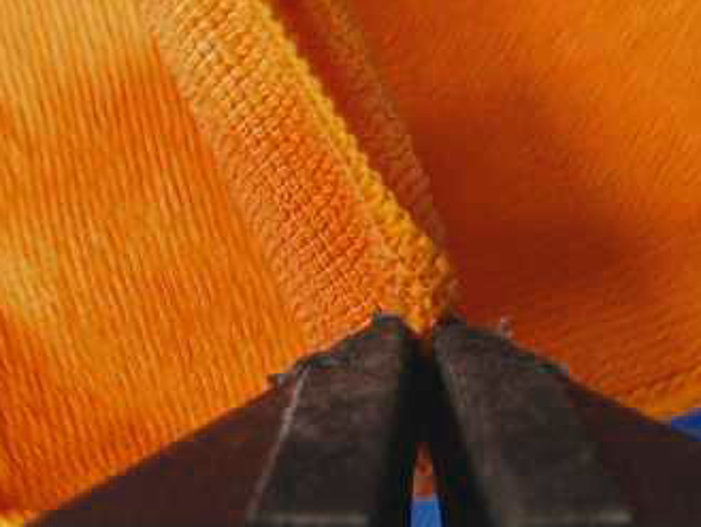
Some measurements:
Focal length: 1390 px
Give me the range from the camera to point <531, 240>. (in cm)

21.9

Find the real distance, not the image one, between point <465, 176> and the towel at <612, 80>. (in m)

0.029

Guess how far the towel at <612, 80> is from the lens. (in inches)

8.9

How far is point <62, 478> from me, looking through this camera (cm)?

21.9

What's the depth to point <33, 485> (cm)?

21.9

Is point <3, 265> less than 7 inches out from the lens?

No.

